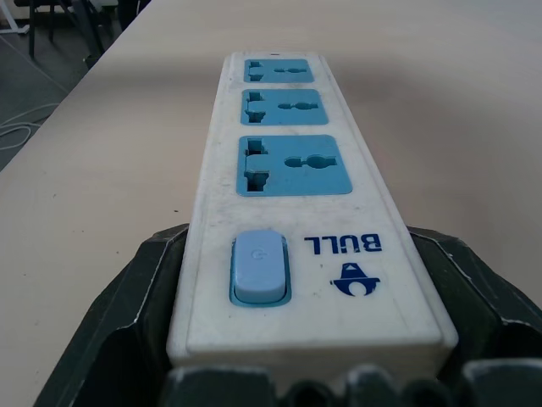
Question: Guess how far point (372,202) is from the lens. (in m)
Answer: About 0.085 m.

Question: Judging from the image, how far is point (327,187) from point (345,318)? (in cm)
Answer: Straight line: 3.7 cm.

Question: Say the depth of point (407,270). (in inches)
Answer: About 2.7 in.

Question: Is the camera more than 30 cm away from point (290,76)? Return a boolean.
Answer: False

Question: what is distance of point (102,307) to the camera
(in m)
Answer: About 0.061 m.

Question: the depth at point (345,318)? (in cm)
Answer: Roughly 6.3 cm.

